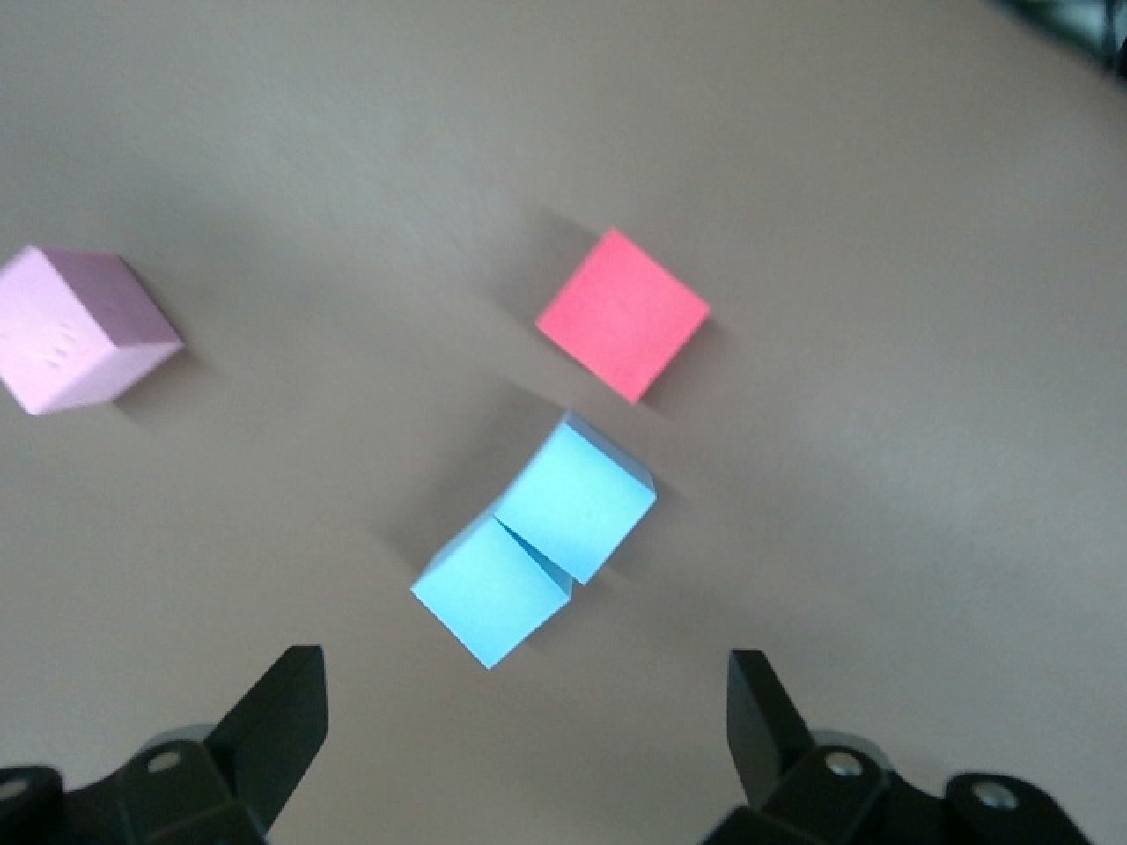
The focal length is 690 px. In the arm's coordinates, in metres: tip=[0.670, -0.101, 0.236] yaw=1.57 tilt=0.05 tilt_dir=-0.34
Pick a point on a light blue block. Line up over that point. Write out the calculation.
Light blue block: pixel (581, 493)
Where the gripper would land: (555, 502)
Gap right in the image ≈ 0.014 m
Gap up in the image ≈ 0.004 m
Image right, in the arm's axes = (cos(yaw), sin(yaw)) = (cos(1.57), sin(1.57)) = (0.001, 1.000)
Image up, in the arm's axes = (-sin(yaw), cos(yaw)) = (-1.000, 0.001)
Move = gap right · image right + gap up · image up = 0.014 · (0.001, 1.000) + 0.004 · (-1.000, 0.001) = (-0.004, 0.014) m
New position = tip + move = (0.670, -0.101) + (-0.004, 0.014) = (0.666, -0.087) m
Length of the move = √((-0.004)² + 0.014²) = 0.015 m
Lined up before the move (within 0.02 m)? 0.015 < 0.02, so yes
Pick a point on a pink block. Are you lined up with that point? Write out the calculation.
Pink block: pixel (83, 333)
Where the gripper would land: (555, 502)
Gap right in the image ≈ -0.234 m
Gap up in the image ≈ 0.090 m
Image right, in the arm's axes = (cos(yaw), sin(yaw)) = (cos(1.57), sin(1.57)) = (0.001, 1.000)
Image up, in the arm's axes = (-sin(yaw), cos(yaw)) = (-1.000, 0.001)
Move = gap right · image right + gap up · image up = -0.234 · (0.001, 1.000) + 0.090 · (-1.000, 0.001) = (-0.090, -0.234) m
New position = tip + move = (0.670, -0.101) + (-0.090, -0.234) = (0.580, -0.335) m
Length of the move = √((-0.090)² + (-0.234)²) = 0.251 m
Lined up (within 0.02 m)? 0.251 ≥ 0.02, so no
